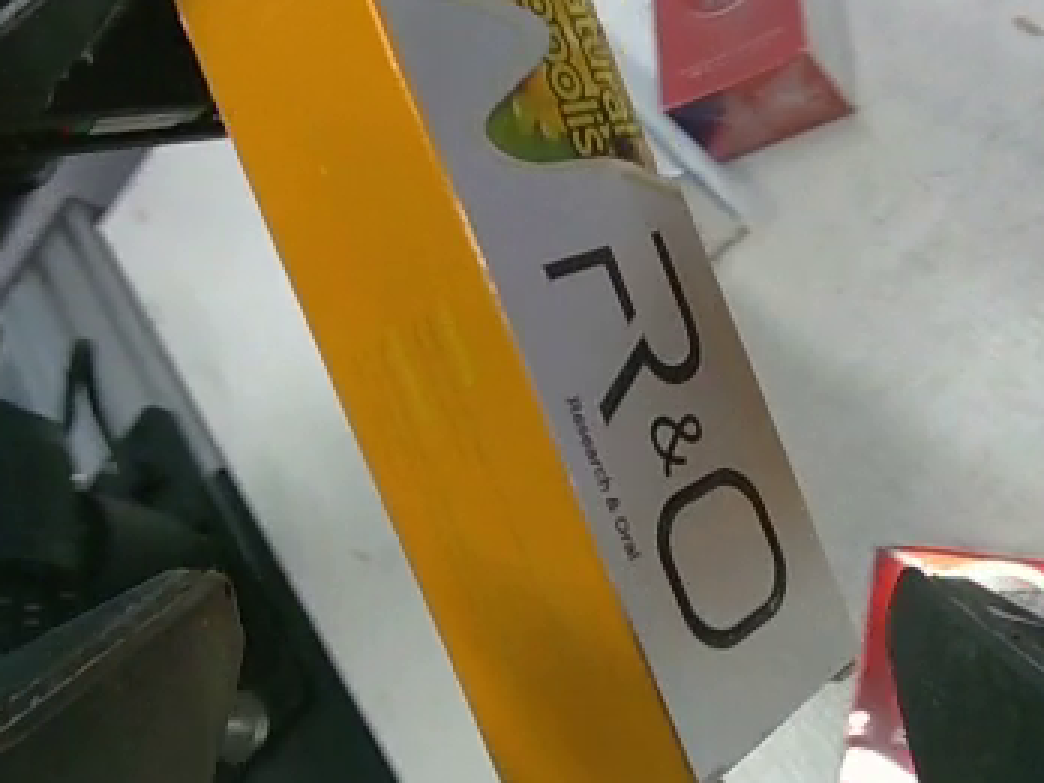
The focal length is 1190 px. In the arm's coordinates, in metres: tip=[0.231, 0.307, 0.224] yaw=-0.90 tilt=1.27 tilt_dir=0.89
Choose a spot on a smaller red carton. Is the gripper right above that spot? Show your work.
Smaller red carton: pixel (748, 19)
Spot straight below the gripper: (593, 597)
Gap right in the picture ≈ -0.050 m, ignoring height (the point only appears right of the landing spot because of the viewpoint)
Gap up in the picture ≈ 0.230 m
Picture right, in the arm's axes = (cos(yaw), sin(yaw)) = (cos(-0.90), sin(-0.90)) = (0.622, -0.783)
Picture up, in the arm's axes = (-sin(yaw), cos(yaw)) = (0.783, 0.622)
Move = gap right · picture right + gap up · picture up = -0.050 · (0.622, -0.783) + 0.230 · (0.783, 0.622) = (0.149, 0.182) m
New position = tip + move = (0.231, 0.307) + (0.149, 0.182) = (0.380, 0.489) m
Length of the move = √(0.149² + 0.182²) = 0.235 m
Lined up (within 0.02 m)? 0.235 ≥ 0.02, so no
